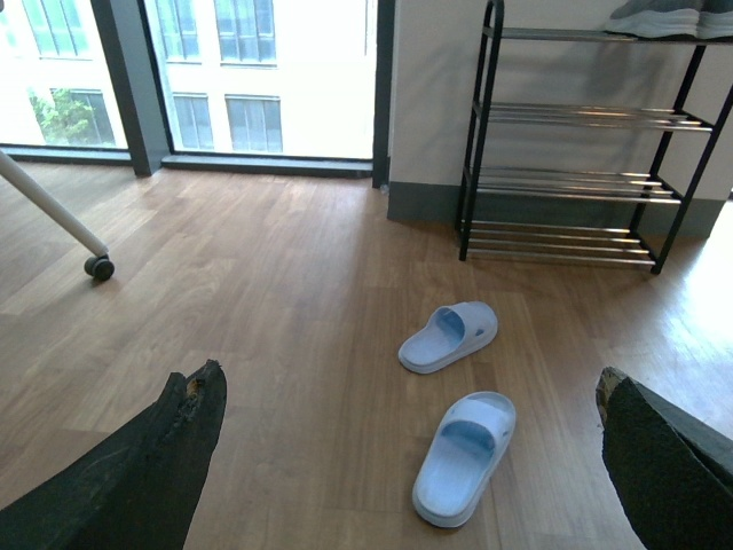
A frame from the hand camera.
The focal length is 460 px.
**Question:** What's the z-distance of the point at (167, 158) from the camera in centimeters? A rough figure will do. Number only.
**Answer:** 176

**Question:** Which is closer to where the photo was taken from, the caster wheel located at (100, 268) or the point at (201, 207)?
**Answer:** caster wheel located at (100, 268)

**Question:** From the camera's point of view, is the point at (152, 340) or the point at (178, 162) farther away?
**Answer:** point at (178, 162)

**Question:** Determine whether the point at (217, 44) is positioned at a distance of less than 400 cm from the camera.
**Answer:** yes

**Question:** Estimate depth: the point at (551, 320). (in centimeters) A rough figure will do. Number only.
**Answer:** 93

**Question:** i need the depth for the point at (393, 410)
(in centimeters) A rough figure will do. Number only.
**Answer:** 75

